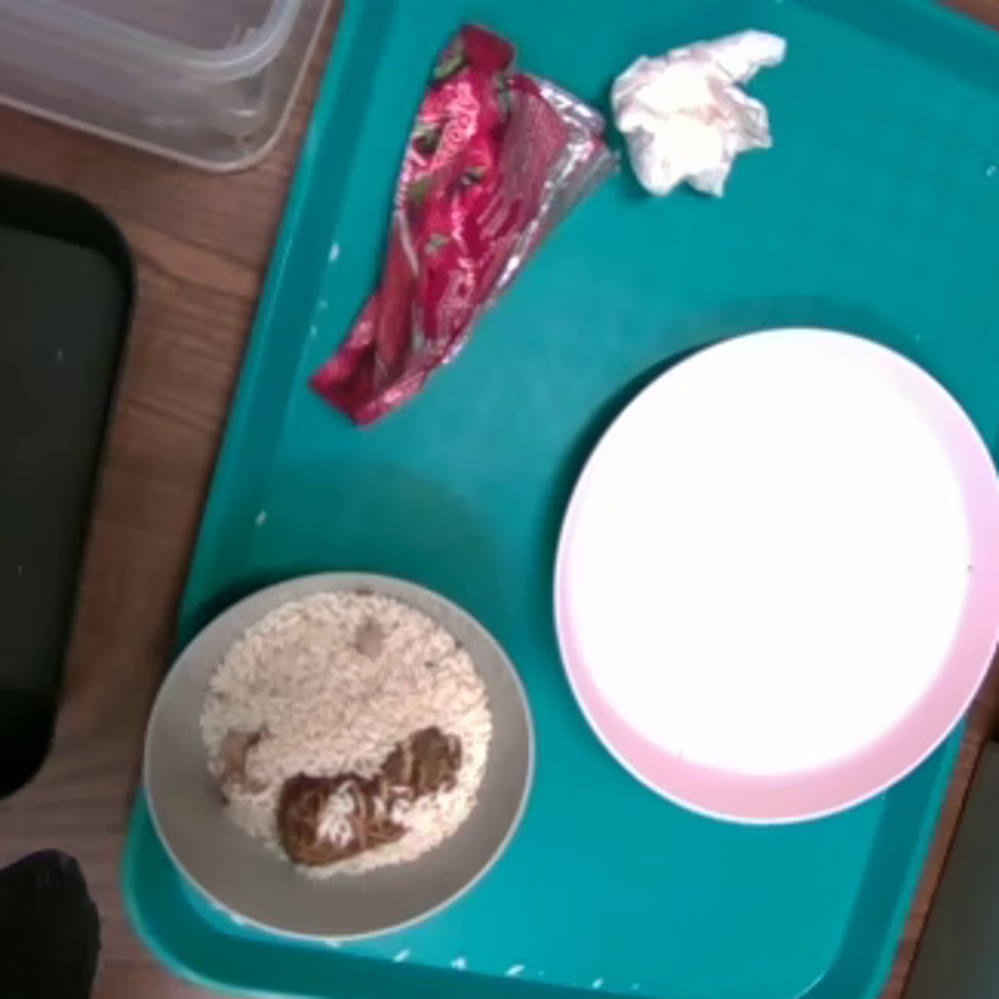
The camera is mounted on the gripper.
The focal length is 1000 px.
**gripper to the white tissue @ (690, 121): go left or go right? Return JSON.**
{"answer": "right"}

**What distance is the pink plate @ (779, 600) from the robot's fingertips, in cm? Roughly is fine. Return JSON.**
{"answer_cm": 31}

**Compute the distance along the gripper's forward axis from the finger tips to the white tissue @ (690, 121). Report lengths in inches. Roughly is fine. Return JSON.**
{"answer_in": 12}

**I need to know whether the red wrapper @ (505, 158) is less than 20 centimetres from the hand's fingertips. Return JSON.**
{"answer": false}

